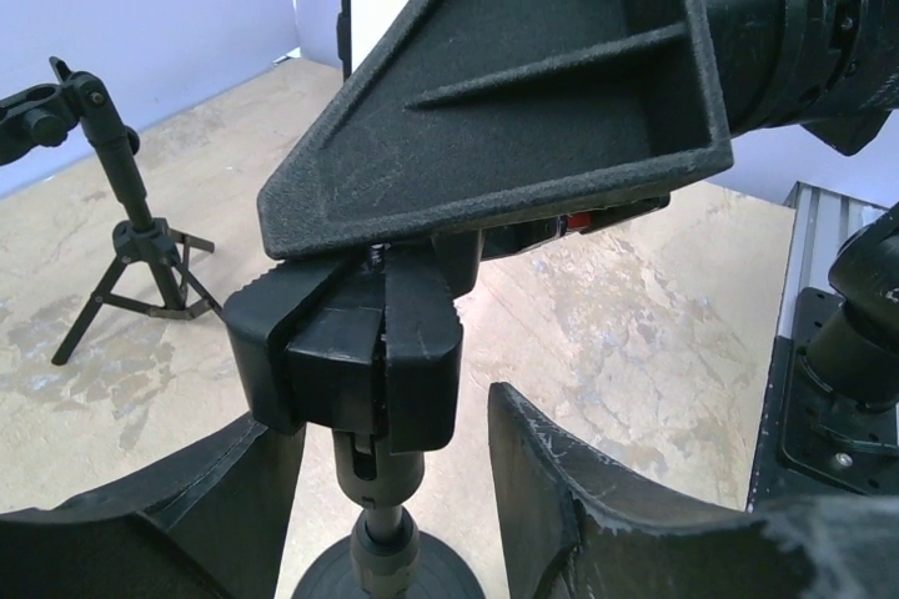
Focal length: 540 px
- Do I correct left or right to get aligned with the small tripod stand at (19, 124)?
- Left
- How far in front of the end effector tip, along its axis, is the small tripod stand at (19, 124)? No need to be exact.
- 168 mm
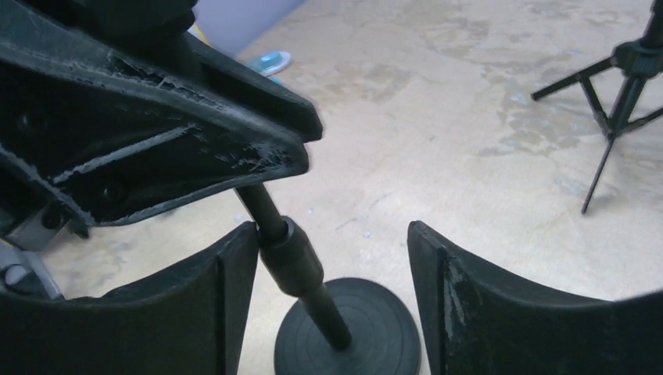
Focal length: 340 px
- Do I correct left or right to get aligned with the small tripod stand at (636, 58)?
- Right
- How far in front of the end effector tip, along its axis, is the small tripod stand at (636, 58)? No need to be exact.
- 147 mm
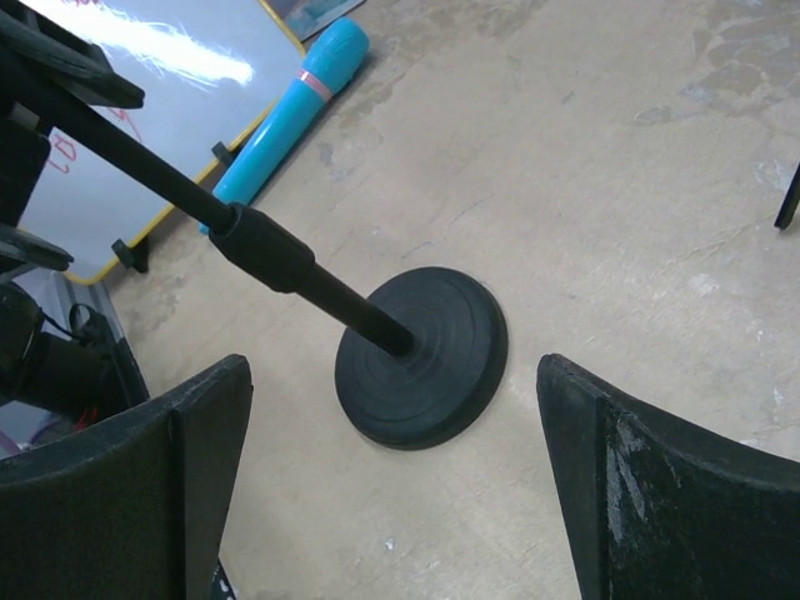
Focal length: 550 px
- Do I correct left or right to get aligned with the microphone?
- Left
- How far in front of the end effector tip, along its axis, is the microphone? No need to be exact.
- 392 mm
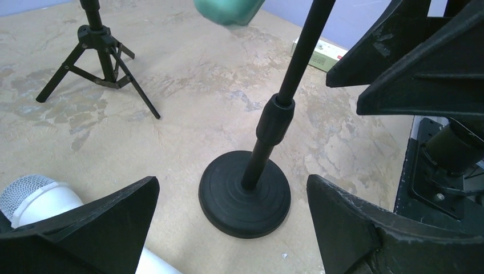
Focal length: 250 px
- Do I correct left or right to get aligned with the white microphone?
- Left
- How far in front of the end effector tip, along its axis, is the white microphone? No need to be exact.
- 20 mm
